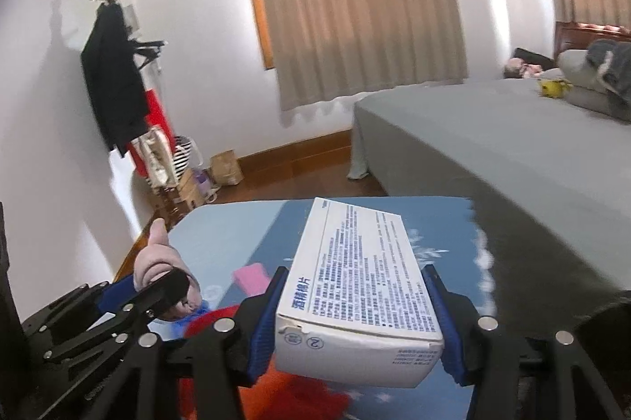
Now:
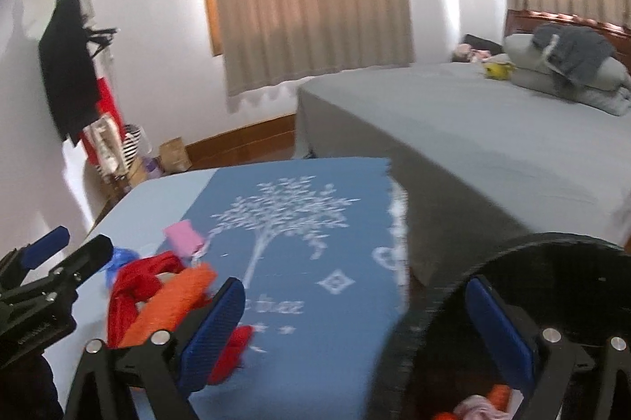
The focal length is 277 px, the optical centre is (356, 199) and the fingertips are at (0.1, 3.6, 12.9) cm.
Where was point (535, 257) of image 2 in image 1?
[616, 318]
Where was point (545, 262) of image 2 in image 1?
[622, 321]
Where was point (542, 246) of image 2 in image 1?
[622, 307]
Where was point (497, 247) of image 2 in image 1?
[575, 300]
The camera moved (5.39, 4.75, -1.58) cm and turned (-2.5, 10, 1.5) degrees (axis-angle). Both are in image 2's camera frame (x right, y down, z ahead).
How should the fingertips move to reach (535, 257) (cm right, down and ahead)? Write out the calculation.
Same point in image 1: (616, 318)
Lens distortion: too large to triangulate
Depth by eye ~ 23.2 cm
Right of the camera ~ 18.1 cm
Down from the camera ~ 5.8 cm
From the fingertips = (right, down, depth) - fingertips = (18.1, 5.8, 23.2) - (0.1, 3.6, 12.9) = (18.0, 2.2, 10.3) cm
Between the fingers? no
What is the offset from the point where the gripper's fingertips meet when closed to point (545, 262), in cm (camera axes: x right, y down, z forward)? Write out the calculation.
Same point in image 1: (622, 321)
Lens distortion: too large to triangulate
Depth by eye ~ 23.1 cm
Right of the camera ~ 19.5 cm
Down from the camera ~ 6.5 cm
From the fingertips = (right, down, depth) - fingertips = (19.5, 6.5, 23.1) - (0.1, 3.6, 12.9) = (19.4, 2.9, 10.2) cm
Between the fingers? no
